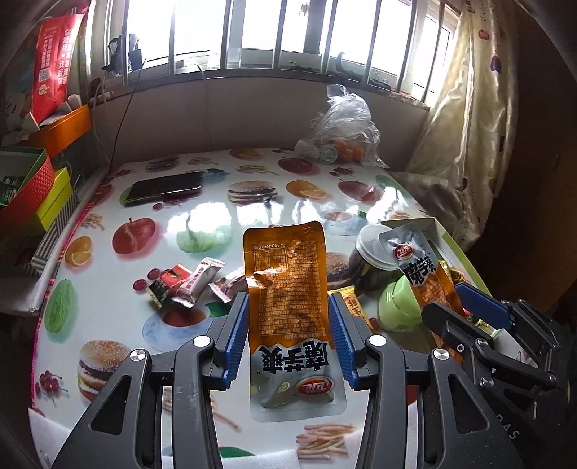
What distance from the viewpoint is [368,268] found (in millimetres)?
261

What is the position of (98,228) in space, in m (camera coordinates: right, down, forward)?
(-0.342, -0.025, 0.295)

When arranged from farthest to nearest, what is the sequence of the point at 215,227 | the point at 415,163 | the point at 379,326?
the point at 415,163, the point at 215,227, the point at 379,326

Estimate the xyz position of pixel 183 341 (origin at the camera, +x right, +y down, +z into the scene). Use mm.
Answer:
(-111, 106, 202)

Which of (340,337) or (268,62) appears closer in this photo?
(340,337)

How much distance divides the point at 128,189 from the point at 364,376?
51.6 cm

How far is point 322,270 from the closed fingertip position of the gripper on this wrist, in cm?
2.8

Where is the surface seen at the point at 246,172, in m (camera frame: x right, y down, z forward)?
(-0.086, -0.151, 0.459)

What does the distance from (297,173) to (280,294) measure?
0.40 metres

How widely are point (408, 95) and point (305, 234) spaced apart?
0.85m

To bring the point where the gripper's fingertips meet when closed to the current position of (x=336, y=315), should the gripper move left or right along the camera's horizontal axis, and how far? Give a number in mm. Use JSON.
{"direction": "right", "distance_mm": 24}

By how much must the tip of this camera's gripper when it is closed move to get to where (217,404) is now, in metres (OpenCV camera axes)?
(-0.066, 0.120, 0.032)

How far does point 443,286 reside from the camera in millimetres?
139

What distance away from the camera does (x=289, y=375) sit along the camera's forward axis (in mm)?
103

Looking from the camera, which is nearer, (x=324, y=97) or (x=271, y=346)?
(x=271, y=346)

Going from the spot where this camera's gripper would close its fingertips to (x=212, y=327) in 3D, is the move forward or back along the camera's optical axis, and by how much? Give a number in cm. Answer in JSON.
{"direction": "back", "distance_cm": 4.3}

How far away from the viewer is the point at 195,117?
0.49 metres

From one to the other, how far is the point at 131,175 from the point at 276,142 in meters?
0.40

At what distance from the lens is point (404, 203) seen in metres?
0.44

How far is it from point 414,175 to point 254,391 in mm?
792

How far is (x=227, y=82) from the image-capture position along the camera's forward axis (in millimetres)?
451

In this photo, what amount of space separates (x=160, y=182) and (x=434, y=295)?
0.48 meters

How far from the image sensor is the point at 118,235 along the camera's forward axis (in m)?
0.29

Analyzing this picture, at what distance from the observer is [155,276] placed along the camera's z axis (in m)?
0.25

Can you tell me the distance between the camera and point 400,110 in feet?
1.95

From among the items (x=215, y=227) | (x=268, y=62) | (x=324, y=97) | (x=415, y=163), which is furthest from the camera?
(x=415, y=163)

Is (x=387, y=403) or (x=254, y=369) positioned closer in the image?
(x=387, y=403)
